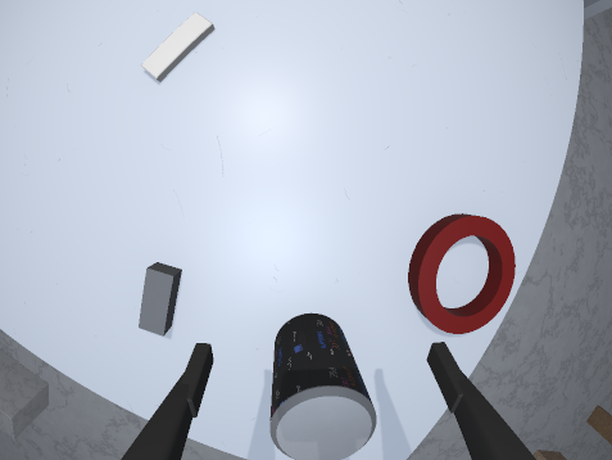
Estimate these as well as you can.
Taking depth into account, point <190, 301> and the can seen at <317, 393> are 16.0 cm apart.
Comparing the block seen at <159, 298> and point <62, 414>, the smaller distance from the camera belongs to the block seen at <159, 298>.
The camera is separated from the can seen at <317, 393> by 15.7 cm.
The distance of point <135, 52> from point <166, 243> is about 18.9 cm.
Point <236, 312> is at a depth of 27.2 cm.
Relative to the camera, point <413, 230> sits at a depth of 27.5 cm.
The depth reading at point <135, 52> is 23.7 cm.
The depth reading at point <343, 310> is 27.9 cm.
